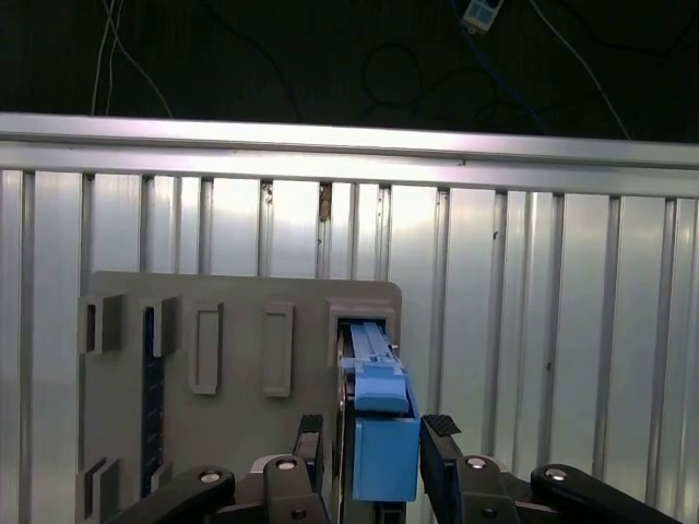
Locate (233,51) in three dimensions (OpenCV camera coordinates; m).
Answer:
(-0.291, -0.551, 1.102)

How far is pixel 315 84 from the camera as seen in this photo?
1.11 m

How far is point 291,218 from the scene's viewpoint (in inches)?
11.53

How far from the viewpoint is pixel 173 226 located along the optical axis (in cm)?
29.2

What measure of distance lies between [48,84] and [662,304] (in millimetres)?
1363

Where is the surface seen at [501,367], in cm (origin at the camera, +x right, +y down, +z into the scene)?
(10.7, 7.0, 29.9)

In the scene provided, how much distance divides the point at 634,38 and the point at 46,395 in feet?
4.73

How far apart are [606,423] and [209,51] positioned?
116.8 cm

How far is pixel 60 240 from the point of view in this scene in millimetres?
290

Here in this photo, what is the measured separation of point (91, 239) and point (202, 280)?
8.4cm

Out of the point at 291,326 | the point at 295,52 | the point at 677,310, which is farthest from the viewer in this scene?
the point at 295,52

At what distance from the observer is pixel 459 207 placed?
0.29 meters

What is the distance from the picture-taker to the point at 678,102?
3.721ft

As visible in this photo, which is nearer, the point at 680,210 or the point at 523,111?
the point at 680,210

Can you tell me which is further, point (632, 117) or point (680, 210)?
point (632, 117)

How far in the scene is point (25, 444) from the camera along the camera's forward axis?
0.29m

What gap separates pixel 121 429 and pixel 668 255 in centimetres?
39.3

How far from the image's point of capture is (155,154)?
29.0 centimetres

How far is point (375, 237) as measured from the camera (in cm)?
29.5

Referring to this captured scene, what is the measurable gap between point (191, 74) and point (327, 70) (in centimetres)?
34.8

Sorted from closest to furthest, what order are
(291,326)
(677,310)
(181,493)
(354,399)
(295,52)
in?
1. (181,493)
2. (354,399)
3. (291,326)
4. (677,310)
5. (295,52)

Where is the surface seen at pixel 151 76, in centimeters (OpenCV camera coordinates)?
(-50.3, -48.8, 110.4)
